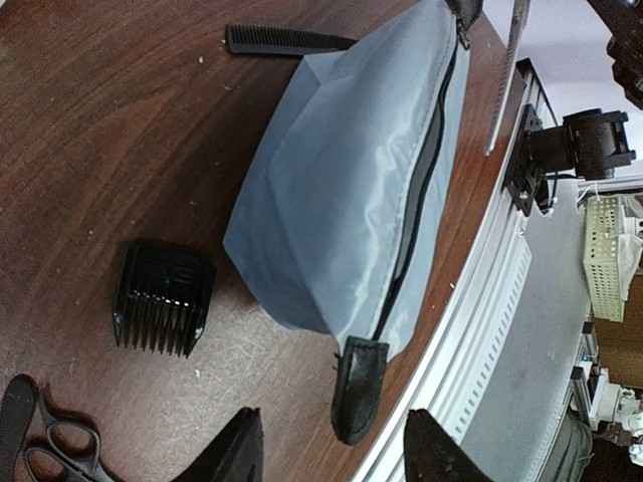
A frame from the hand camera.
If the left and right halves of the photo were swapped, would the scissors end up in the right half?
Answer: yes
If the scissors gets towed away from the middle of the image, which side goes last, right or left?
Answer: right
